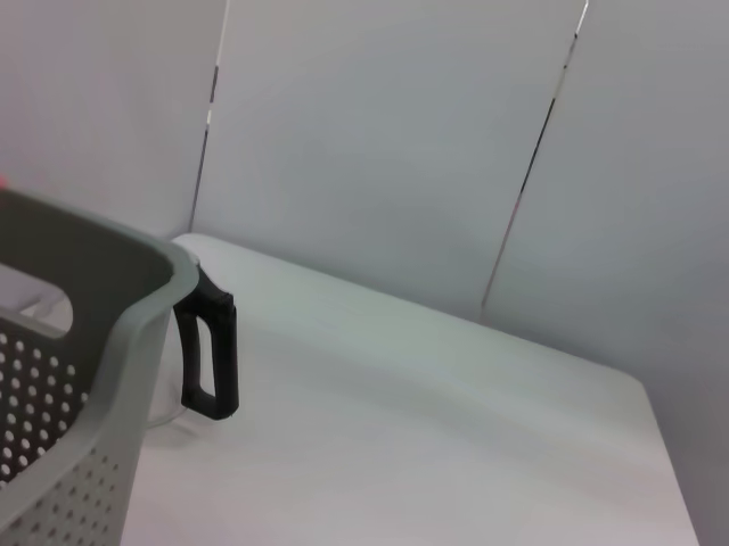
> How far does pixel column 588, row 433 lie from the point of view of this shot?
662 mm
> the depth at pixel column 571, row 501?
550 mm
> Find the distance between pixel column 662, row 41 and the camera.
741 mm
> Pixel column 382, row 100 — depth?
821 mm
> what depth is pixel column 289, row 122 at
850 mm
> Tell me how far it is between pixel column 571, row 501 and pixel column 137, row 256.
406 mm
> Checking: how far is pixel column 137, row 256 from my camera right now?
302 mm
